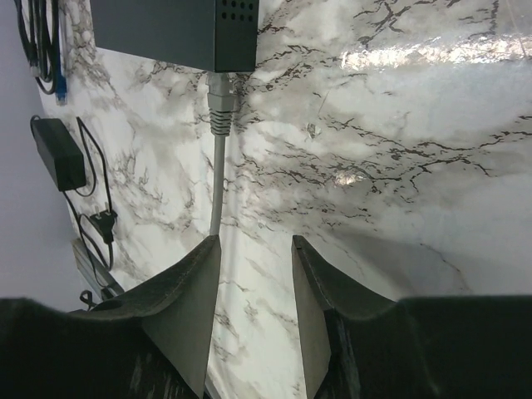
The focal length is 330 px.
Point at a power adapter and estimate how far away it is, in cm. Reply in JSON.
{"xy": [61, 155], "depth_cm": 43.7}
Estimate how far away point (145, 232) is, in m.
0.34
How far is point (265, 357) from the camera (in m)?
0.23
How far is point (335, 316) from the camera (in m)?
0.06
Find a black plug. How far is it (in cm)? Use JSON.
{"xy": [102, 220], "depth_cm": 39.5}
